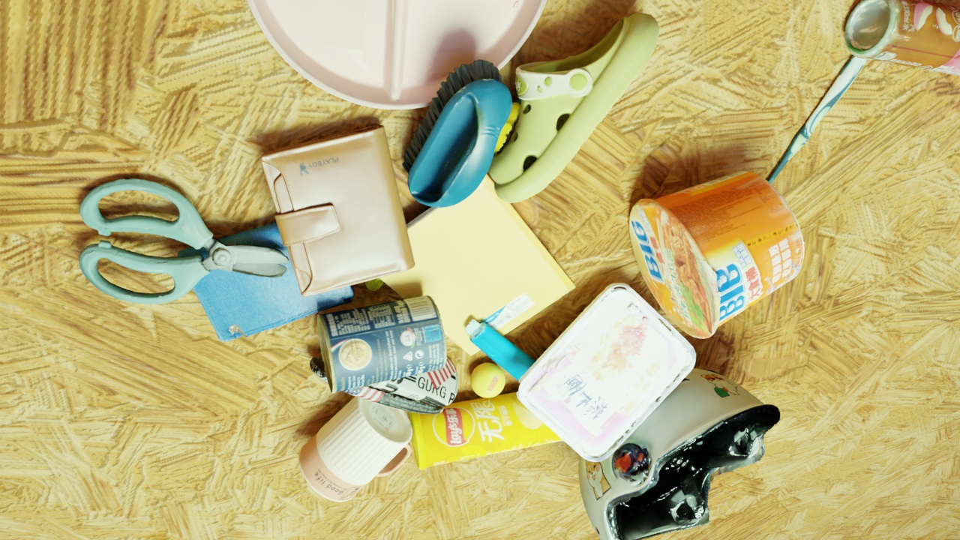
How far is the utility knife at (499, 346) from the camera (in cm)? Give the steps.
Edge pixels: (468, 323), (527, 370)
Physical size across the line of sight ≈ 8.6 cm
Apparent size = √((527 − 468)² + (370 − 323)²) = 75 px
Focal length ≈ 690 px
Depth = focal length × physical size / apparent size = 690 × 8.6 / 75 = 79.1 cm
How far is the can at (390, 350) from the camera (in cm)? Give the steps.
Edge pixels: (321, 354), (443, 334)
Physical size across the line of sight ≈ 11.9 cm
Apparent size = √((443 − 321)² + (354 − 334)²) = 124 px
Depth = focal length × physical size / apparent size = 690 × 11.9 / 124 = 66.2 cm
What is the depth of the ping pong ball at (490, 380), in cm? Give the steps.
Edge pixels: (488, 362), (488, 398)
Physical size across the line of sight ≈ 4.2 cm
Apparent size = 398 − 362 = 36 px
Depth = focal length × physical size / apparent size = 690 × 4.2 / 36 = 80.5 cm
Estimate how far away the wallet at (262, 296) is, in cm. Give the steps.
Edge pixels: (217, 335), (351, 287)
Physical size across the line of sight ≈ 13.2 cm
Apparent size = √((351 − 217)² + (335 − 287)²) = 142 px
Depth = focal length × physical size / apparent size = 690 × 13.2 / 142 = 64.1 cm
